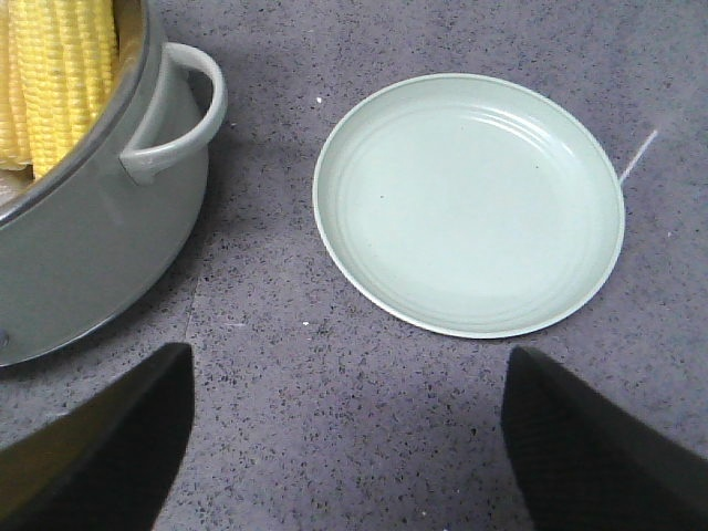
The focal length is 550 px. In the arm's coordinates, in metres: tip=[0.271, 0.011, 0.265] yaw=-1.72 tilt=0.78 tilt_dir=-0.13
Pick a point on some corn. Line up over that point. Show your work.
Corn: pixel (68, 54)
Where the gripper would land: (357, 447)
Gap right in the image ≈ -0.138 m
Gap up in the image ≈ 0.165 m
Image right, in the arm's axes = (cos(yaw), sin(yaw)) = (cos(-1.72), sin(-1.72)) = (-0.149, -0.989)
Image up, in the arm's axes = (-sin(yaw), cos(yaw)) = (0.989, -0.149)
Move = gap right × image right + gap up × image up = -0.138 × (-0.149, -0.989) + 0.165 × (0.989, -0.149) = (0.184, 0.112) m
New position = tip + move = (0.271, 0.011) + (0.184, 0.112) = (0.455, 0.123) m
Length of the move = √(0.184² + 0.112²) = 0.215 m
Lined up before moving (within 0.02 m)? 0.215 ≥ 0.02, so no
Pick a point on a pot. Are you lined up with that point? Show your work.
Pot: pixel (92, 232)
Where the gripper would land: (357, 447)
Gap right in the image ≈ -0.123 m
Gap up in the image ≈ 0.087 m
Image right, in the arm's axes = (cos(yaw), sin(yaw)) = (cos(-1.72), sin(-1.72)) = (-0.149, -0.989)
Image up, in the arm's axes = (-sin(yaw), cos(yaw)) = (0.989, -0.149)
Move = gap right × image right + gap up × image up = -0.123 × (-0.149, -0.989) + 0.087 × (0.989, -0.149) = (0.104, 0.109) m
New position = tip + move = (0.271, 0.011) + (0.104, 0.109) = (0.375, 0.120) m
Length of the move = √(0.104² + 0.109²) = 0.151 m
Lined up (within 0.02 m)? 0.151 ≥ 0.02, so no
